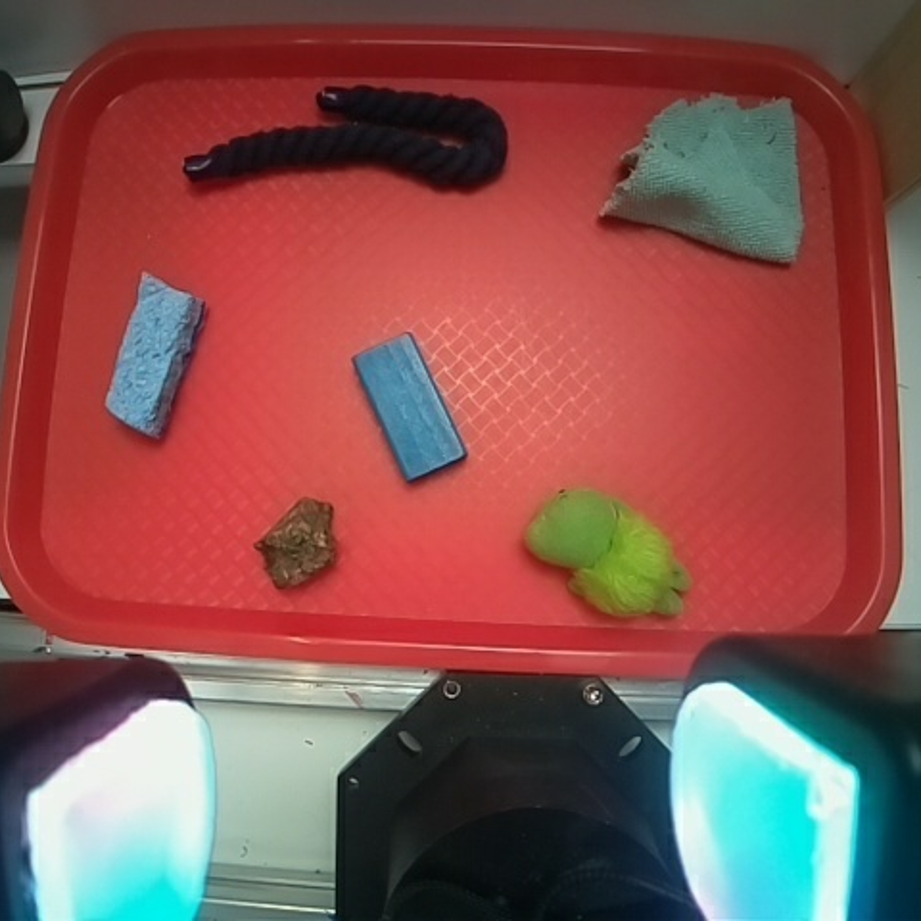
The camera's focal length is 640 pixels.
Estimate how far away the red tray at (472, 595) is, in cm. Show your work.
Actual size ≈ 41.5 cm
Opposite edges: (13, 329), (893, 367)
Apparent size = √((893 − 13)² + (367 − 329)²) = 881 px
Depth = focal length × actual size / apparent size = 640 × 41.5 / 881 = 30.1 cm
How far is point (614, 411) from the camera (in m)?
0.294
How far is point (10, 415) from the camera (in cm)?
29.3
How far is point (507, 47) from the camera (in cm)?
29.8
